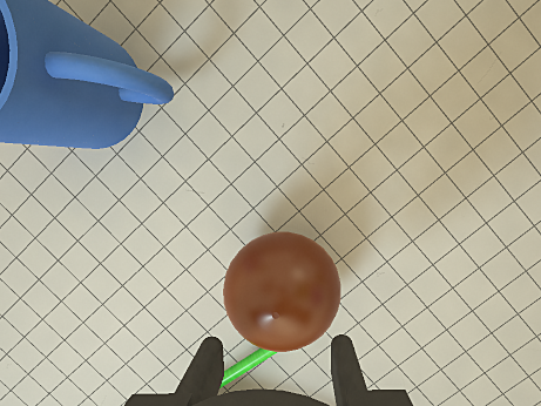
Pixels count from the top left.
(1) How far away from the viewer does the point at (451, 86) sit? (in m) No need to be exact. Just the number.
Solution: 0.20
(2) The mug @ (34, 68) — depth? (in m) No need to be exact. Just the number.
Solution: 0.14
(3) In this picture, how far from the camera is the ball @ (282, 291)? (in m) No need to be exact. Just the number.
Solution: 0.16
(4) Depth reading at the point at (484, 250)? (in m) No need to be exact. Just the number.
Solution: 0.20
